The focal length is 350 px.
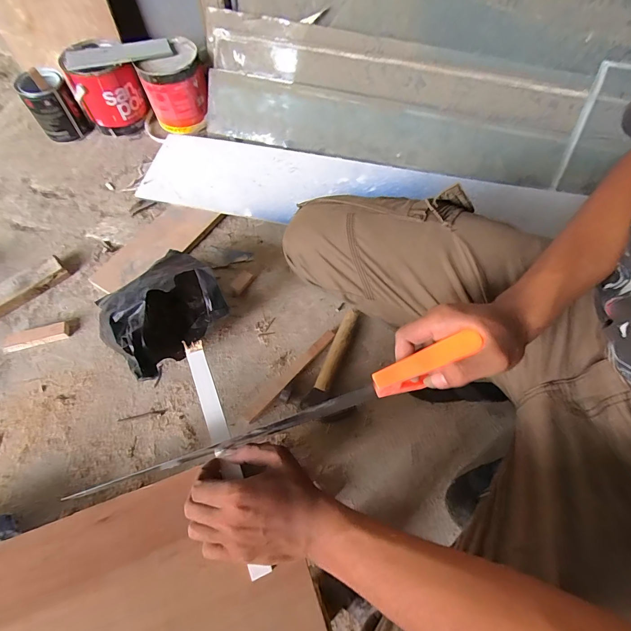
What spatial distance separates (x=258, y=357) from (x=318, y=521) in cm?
38.6

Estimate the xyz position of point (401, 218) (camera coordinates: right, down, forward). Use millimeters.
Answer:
(105, -118, 427)

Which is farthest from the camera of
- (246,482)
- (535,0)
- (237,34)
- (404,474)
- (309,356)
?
(237,34)

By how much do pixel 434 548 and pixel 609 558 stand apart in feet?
0.489

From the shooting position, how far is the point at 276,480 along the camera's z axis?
325 millimetres

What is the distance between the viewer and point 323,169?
2.786 ft

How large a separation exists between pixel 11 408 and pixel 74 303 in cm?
21.0

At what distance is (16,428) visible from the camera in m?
0.582

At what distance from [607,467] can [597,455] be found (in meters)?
0.011

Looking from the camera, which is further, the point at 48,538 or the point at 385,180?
the point at 385,180

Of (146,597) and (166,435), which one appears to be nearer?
(146,597)

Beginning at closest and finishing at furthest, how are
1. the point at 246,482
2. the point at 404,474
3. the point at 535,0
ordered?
the point at 246,482, the point at 404,474, the point at 535,0

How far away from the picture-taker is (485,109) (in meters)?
0.811

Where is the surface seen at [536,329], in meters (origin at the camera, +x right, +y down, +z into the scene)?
(0.205, 0.013, 0.324)

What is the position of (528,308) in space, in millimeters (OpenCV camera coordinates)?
(197, -6, 325)

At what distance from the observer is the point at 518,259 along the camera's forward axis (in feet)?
1.337

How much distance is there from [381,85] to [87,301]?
80.6 centimetres

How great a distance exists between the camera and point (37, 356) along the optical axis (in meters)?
0.642

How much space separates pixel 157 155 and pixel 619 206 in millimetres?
907

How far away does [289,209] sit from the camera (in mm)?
790

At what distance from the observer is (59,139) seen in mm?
887

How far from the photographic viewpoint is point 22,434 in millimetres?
579

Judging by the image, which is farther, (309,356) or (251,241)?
(251,241)
